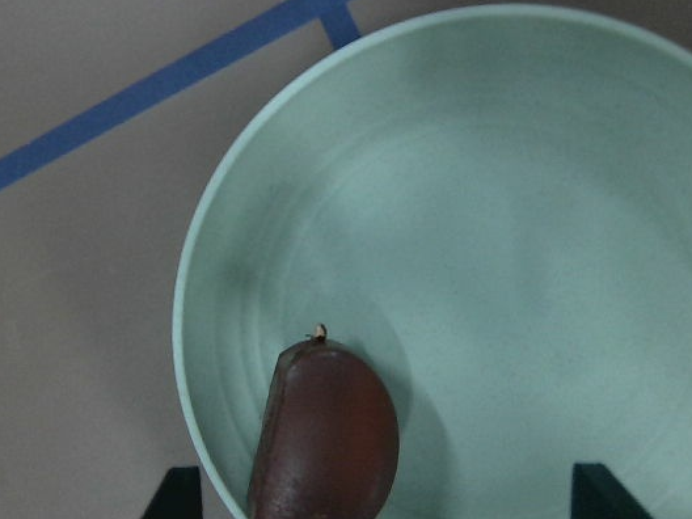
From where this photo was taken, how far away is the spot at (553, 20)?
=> 170 mm
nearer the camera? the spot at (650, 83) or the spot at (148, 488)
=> the spot at (650, 83)
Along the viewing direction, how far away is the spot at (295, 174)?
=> 198 mm
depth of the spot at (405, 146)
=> 198 mm
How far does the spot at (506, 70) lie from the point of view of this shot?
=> 185 mm
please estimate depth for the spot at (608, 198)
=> 196 mm
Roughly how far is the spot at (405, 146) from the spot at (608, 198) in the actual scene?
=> 67 mm
